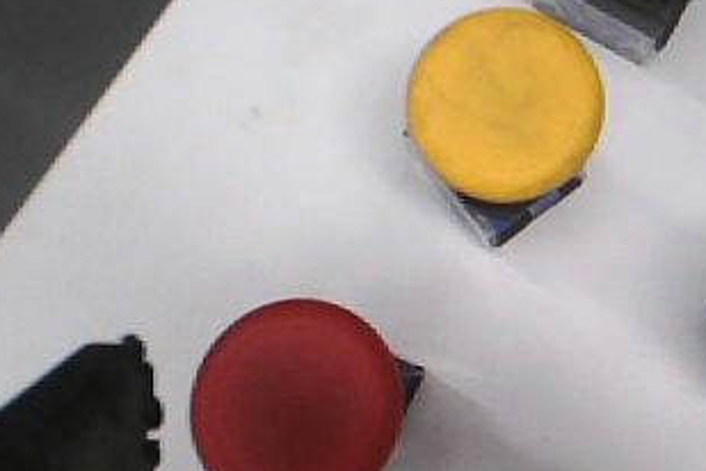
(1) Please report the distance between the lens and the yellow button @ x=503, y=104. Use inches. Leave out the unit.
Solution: 8.3
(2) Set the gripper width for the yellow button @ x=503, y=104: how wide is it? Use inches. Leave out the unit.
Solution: 1.5
